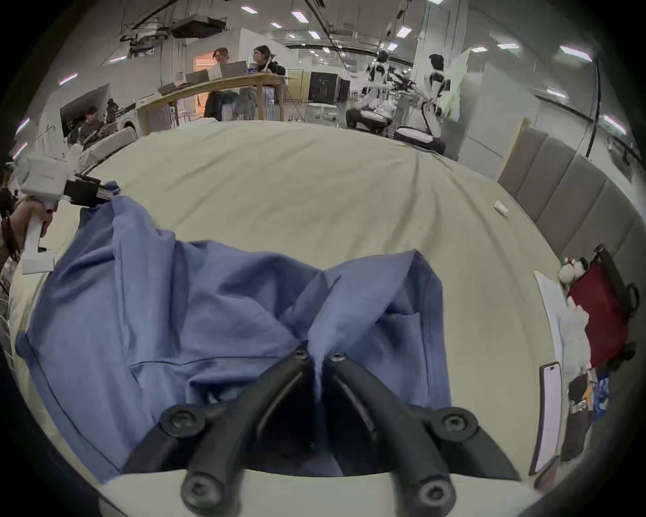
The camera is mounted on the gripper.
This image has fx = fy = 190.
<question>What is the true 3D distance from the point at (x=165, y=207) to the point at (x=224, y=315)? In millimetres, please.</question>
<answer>around 223mm</answer>
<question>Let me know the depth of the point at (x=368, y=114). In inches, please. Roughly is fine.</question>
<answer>around 99in</answer>
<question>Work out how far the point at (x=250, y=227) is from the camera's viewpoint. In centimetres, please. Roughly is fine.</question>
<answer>around 20cm</answer>
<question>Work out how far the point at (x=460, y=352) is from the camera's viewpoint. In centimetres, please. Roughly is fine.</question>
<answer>around 13cm</answer>
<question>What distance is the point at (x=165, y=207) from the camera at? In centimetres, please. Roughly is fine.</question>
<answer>around 21cm</answer>
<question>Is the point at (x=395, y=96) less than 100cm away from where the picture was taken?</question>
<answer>no</answer>
